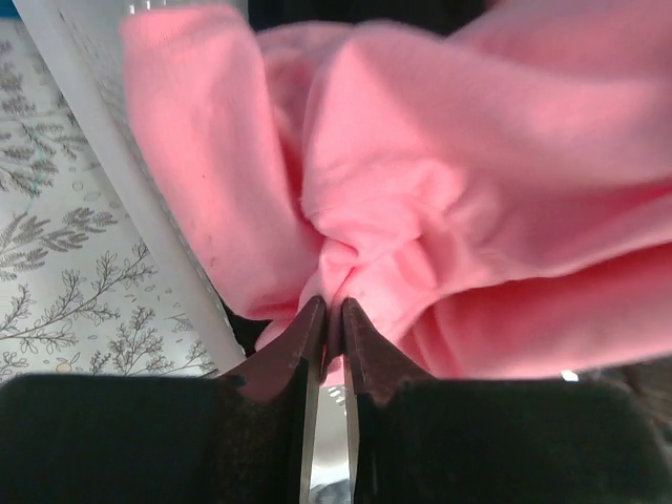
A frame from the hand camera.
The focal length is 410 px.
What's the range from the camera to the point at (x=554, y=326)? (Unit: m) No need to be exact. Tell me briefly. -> The point at (x=554, y=326) sits about 0.15 m away.
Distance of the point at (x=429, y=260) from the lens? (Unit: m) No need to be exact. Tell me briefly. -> Looks like 0.17 m.
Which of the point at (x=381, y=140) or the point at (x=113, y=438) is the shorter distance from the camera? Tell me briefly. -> It looks like the point at (x=113, y=438) is nearer.
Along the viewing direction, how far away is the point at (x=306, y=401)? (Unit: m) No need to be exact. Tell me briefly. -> 0.08 m or so.
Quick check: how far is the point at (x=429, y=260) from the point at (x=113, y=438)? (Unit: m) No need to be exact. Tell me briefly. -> Roughly 0.15 m.
